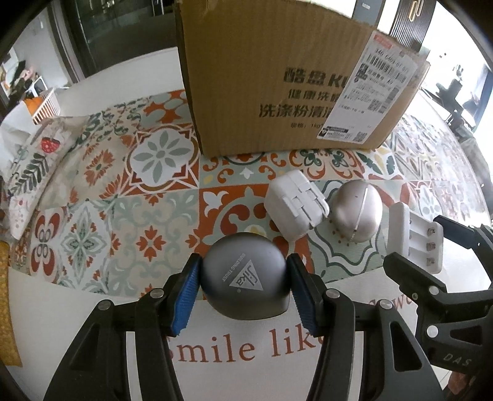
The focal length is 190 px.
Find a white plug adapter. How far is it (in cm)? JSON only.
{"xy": [294, 205], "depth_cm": 12.4}
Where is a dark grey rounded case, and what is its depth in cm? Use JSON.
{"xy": [246, 274], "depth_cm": 10.0}
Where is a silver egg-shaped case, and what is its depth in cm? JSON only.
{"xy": [357, 213], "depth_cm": 14.4}
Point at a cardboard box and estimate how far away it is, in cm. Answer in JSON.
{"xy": [277, 77], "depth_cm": 10.9}
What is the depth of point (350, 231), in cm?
14.6
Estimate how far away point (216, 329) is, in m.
0.129
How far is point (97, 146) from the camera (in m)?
0.203
